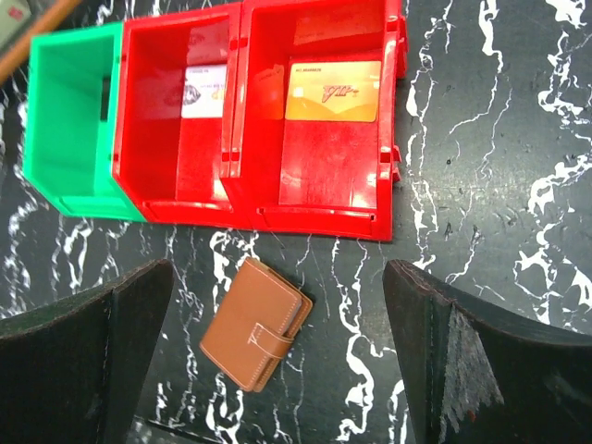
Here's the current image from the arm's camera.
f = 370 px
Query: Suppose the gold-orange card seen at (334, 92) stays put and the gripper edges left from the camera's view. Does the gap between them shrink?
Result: No
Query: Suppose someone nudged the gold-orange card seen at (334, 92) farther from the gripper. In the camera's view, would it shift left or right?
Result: Right
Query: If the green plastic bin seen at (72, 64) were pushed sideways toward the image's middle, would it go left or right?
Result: Right
